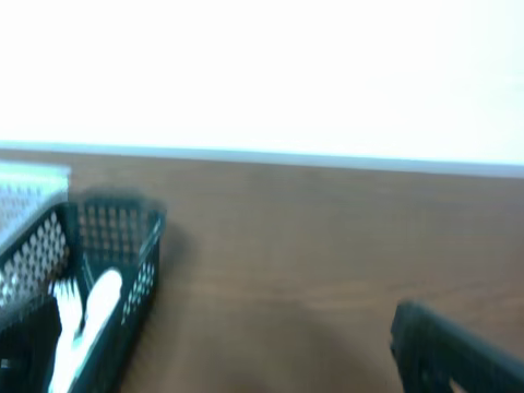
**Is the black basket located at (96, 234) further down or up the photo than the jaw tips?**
Up

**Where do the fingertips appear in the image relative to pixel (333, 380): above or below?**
Above

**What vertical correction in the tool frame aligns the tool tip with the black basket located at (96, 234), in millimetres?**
134 millimetres down

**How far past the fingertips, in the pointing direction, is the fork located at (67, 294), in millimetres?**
212 millimetres

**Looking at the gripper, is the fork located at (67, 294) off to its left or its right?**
Left

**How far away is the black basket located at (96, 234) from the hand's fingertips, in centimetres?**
33.5 centimetres

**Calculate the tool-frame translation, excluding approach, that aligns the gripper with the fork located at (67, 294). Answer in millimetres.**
160 millimetres left / 170 millimetres down

